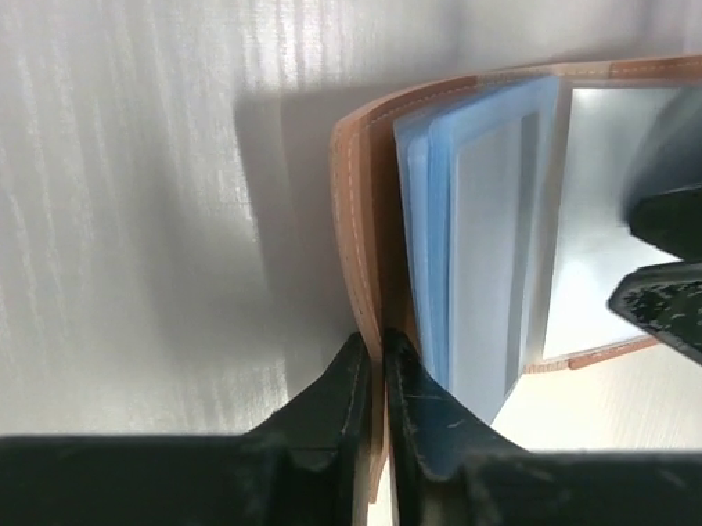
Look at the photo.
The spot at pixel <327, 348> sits 5.8 in from the camera.
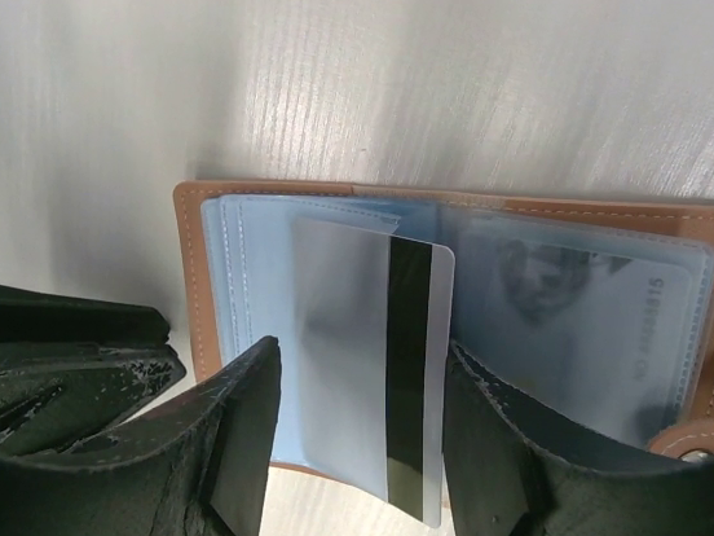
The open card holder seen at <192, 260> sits 6.8 in from the camera.
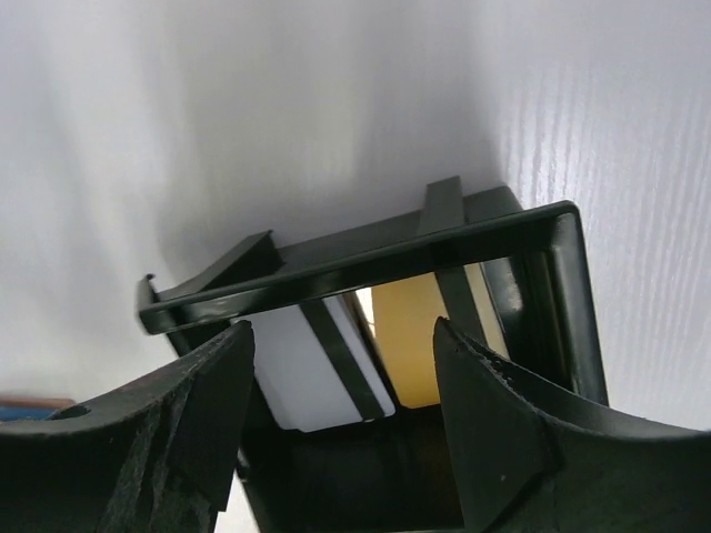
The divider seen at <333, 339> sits 8.0 in from the camera.
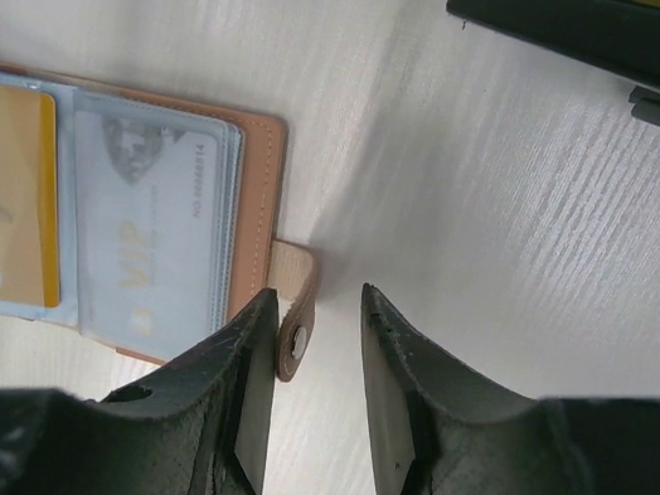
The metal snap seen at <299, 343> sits 5.8 in from the camera.
